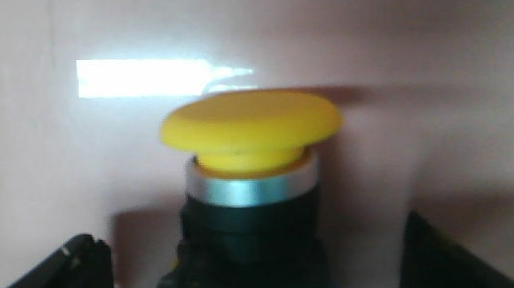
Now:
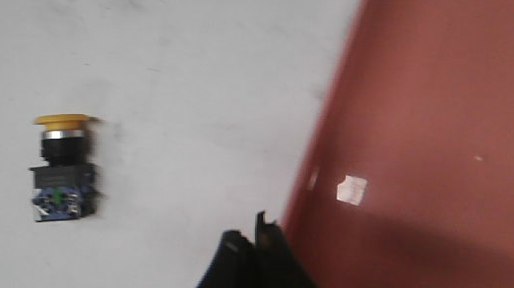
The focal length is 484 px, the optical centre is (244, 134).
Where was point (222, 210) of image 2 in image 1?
out of view
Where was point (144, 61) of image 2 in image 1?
out of view
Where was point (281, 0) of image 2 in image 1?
out of view
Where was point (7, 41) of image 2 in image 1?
out of view
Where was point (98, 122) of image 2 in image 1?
out of view
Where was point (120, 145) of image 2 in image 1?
out of view
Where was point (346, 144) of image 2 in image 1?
out of view
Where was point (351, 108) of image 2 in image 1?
out of view
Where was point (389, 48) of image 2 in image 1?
out of view
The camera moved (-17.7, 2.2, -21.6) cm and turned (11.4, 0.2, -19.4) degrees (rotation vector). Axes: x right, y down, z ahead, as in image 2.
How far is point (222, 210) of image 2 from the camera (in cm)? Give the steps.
In image 1: out of view, so can't triangulate
Estimated depth ≈ 36.0 cm
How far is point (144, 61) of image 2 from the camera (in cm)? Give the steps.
In image 1: out of view, so can't triangulate
Estimated depth ≈ 37.4 cm
